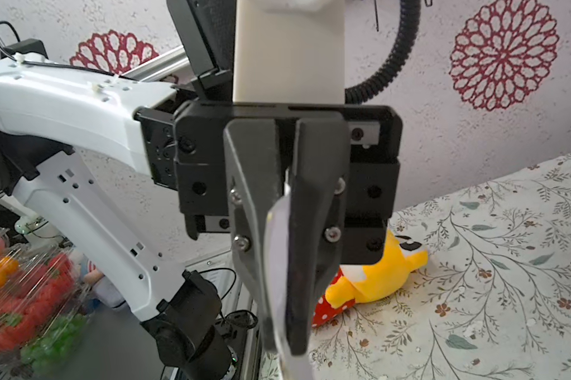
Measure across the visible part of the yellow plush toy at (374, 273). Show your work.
Physical size ≈ 13.7 cm
Edges: (330, 307), (416, 242)
Size in pixels = sqrt((416 - 330)^2 + (307 - 242)^2) = 108 px
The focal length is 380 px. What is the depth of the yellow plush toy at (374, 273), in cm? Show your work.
Depth = focal length * physical size / size in pixels = 380 * 13.7 / 108 = 48.2 cm
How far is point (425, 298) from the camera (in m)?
0.49
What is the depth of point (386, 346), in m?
0.46
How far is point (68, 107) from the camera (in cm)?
29.3
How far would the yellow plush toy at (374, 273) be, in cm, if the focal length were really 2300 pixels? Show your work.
Depth = focal length * physical size / size in pixels = 2300 * 13.7 / 108 = 291.8 cm
